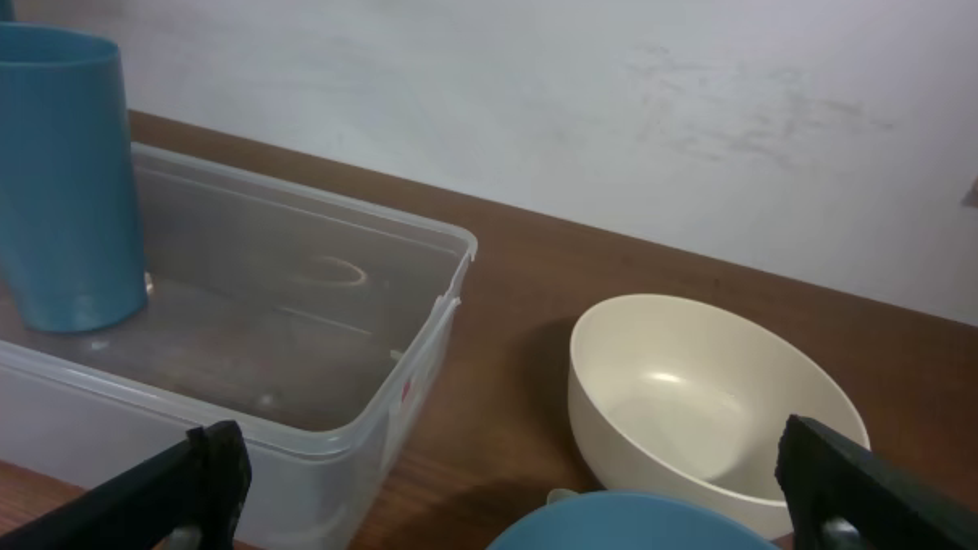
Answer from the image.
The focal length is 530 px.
<question>Rotate the picture 90 degrees anticlockwise: which edge, bottom or top, is the blue cup near 65,233 now closer to?</question>
<answer>Bottom</answer>
<question>Suppose the blue cup near 65,233 gets flicked horizontally so it crosses the whole picture before leaving. Does it go right or left?</question>
<answer>Right</answer>
